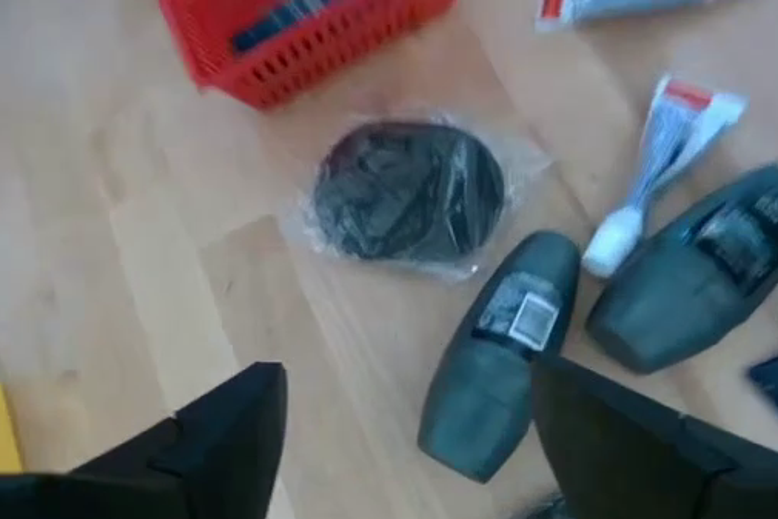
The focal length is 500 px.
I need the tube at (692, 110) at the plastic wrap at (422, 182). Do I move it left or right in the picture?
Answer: left
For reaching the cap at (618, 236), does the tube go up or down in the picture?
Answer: down
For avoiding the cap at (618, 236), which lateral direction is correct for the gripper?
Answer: left
